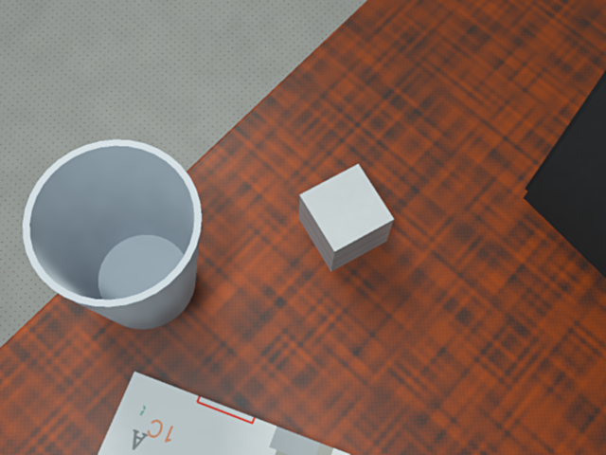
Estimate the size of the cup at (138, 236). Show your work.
Physical size ~ 8.3 cm
Endpoints: (36, 185), (196, 265)
Size in pixels = sqrt((196 - 36)**2 + (265 - 185)**2) = 179 px
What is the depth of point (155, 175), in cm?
42.6
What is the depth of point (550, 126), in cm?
52.3
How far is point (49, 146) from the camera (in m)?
1.496
